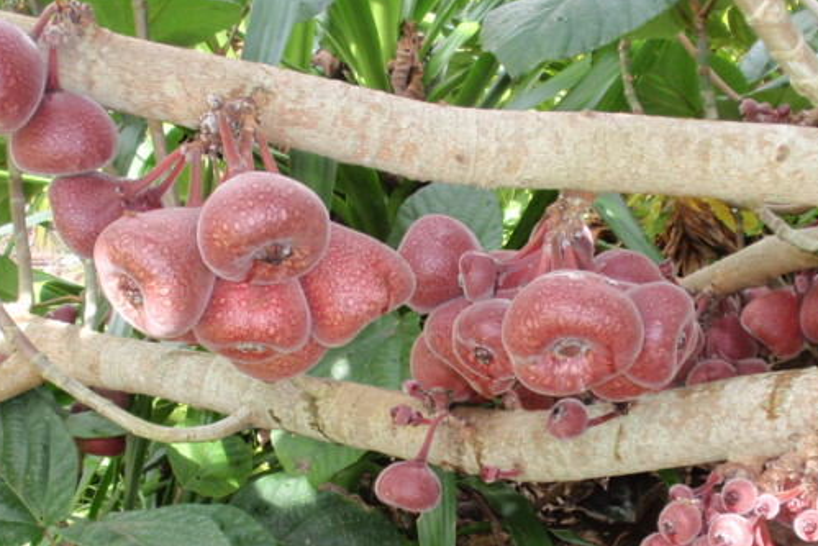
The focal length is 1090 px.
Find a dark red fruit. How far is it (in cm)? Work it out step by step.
Location: (154, 271)
Edges: (135, 215), (177, 336)
Apparent size = √((177 - 135)² + (336 - 215)²) = 128 px
Actual size ≈ 4.7 cm
Depth = focal length · actual size / apparent size = 1090 · 4.7 / 128 = 40.0 cm
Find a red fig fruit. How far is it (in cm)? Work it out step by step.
Location: (263, 228)
Edges: (197, 233), (330, 225)
Apparent size = √((330 - 197)² + (233 - 225)²) = 133 px
Actual size ≈ 4.7 cm
Depth = focal length · actual size / apparent size = 1090 · 4.7 / 133 = 38.5 cm
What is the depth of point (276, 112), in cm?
39.9
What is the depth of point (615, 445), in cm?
52.2
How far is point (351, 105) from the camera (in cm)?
40.2
